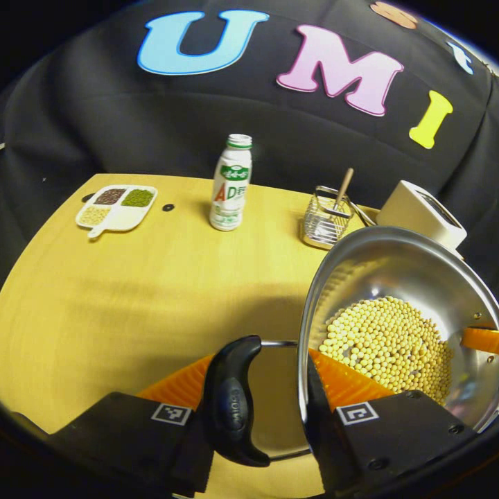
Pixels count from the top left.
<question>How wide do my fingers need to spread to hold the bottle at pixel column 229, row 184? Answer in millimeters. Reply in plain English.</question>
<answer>The bottle at pixel column 229, row 184 has a width of 58 millimeters.</answer>
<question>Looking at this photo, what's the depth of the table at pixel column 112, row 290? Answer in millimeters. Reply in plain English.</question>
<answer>The depth of the table at pixel column 112, row 290 is 270 millimeters.</answer>
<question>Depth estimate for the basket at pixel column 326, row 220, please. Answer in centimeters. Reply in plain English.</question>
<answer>Measured from the camera, the basket at pixel column 326, row 220 is 43.7 centimeters away.</answer>
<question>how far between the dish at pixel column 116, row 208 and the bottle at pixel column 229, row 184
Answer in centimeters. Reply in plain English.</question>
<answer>The dish at pixel column 116, row 208 and the bottle at pixel column 229, row 184 are 24.8 centimeters apart.</answer>
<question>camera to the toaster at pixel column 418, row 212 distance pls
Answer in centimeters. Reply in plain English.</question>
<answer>The distance between the lens and the toaster at pixel column 418, row 212 is 40.6 centimeters.</answer>
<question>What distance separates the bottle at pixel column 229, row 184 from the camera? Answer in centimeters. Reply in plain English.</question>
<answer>Relative to the camera, the bottle at pixel column 229, row 184 sits at a depth of 34.8 centimeters.</answer>
